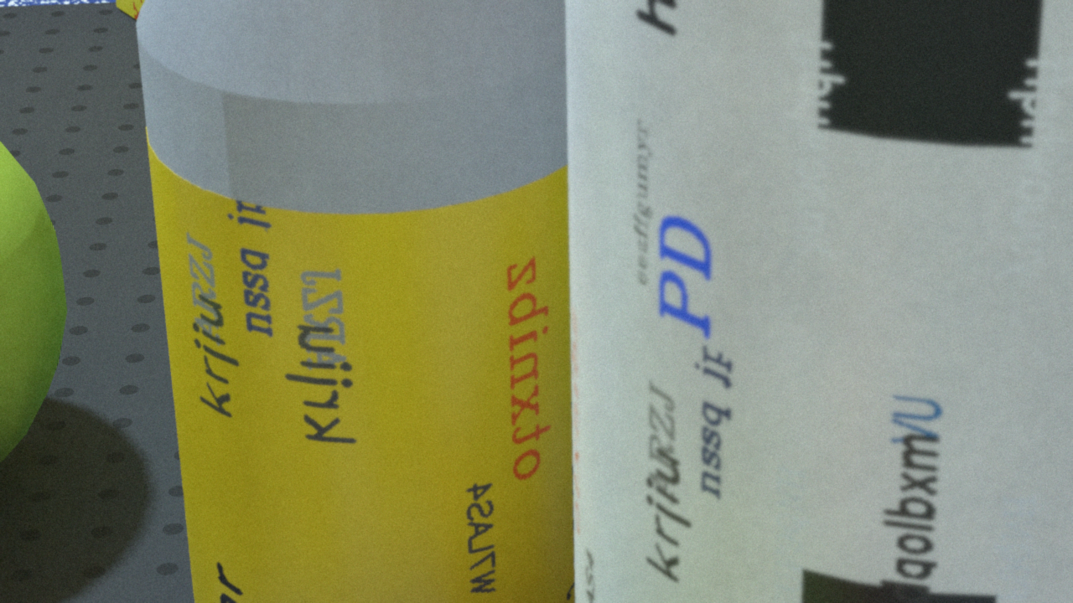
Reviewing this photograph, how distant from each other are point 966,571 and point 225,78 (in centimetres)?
12.0

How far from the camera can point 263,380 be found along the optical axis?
34.0 centimetres

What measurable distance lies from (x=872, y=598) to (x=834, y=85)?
0.06 metres

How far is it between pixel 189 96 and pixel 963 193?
12.6 cm

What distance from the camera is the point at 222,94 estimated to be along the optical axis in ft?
1.06

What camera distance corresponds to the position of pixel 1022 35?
0.23 meters

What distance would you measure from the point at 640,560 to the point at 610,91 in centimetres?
5.4

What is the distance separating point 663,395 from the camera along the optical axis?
26.3 centimetres

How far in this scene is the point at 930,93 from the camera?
230 millimetres

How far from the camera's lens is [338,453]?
0.34 meters

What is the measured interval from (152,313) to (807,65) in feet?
0.93

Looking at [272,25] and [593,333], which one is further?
[272,25]

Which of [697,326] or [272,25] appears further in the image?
[272,25]

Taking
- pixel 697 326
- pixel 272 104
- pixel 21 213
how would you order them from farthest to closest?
pixel 21 213
pixel 272 104
pixel 697 326

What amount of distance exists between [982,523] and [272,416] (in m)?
0.12

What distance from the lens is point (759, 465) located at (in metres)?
0.26

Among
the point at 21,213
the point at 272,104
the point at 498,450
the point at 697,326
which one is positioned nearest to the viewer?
the point at 697,326

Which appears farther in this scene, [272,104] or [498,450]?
[498,450]

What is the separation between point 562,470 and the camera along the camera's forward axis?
0.36m

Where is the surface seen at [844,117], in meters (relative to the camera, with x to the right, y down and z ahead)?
(0.028, -0.017, 0.234)

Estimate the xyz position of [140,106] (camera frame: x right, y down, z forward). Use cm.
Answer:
(-9.1, -4.5, 58.5)

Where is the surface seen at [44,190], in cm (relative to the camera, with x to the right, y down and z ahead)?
(-10.6, -2.4, 54.7)

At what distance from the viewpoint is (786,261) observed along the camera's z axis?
24.4cm
